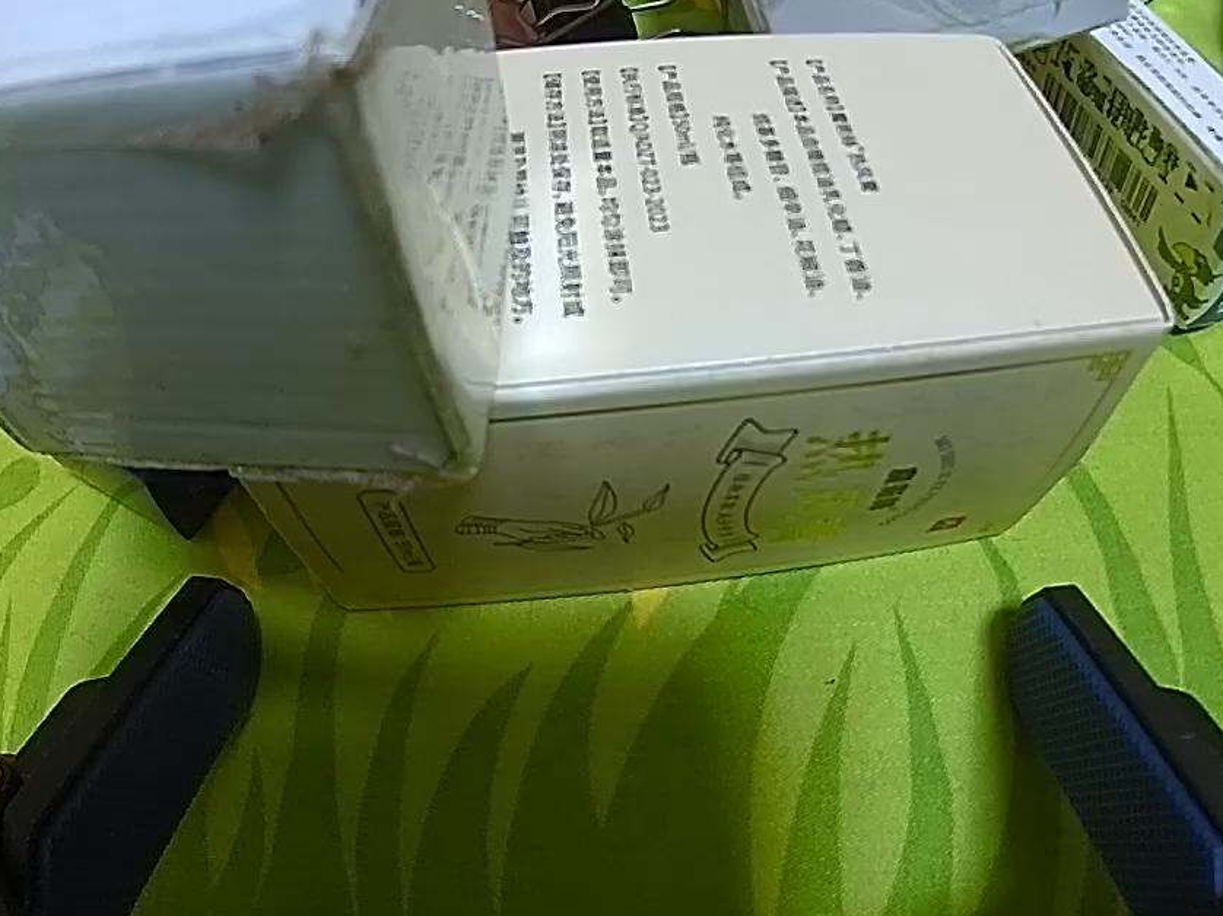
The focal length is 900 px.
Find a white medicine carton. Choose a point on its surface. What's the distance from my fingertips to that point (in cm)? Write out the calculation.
Where the fingertips would meet: pixel (631, 563), depth ≈ 13.1 cm
White medicine carton: pixel (831, 296), depth ≈ 8.2 cm
Ahead = object depth - fingertip depth = 8.2 - 13.1 = -4.9 cm
Right of the fingertips ≈ 1.9 cm
Down from the fingertips ≈ -3.8 cm
Straight-line distance = √(ahead² + right² + down²) = √((-4.9)² + 1.9² + (-3.8)²) = 6.5 cm
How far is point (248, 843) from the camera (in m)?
0.093
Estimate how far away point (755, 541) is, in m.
0.107
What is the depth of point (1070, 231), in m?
0.088
